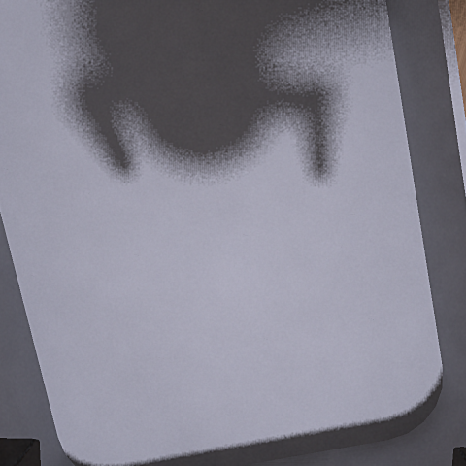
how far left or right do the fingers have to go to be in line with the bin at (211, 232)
That's 2 cm left.

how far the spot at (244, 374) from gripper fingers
About 19 cm from the spot at (244, 374).

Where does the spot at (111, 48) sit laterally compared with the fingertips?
That's 6 cm left.

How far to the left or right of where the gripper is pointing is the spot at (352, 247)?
5 cm right to line up with the spot at (352, 247).

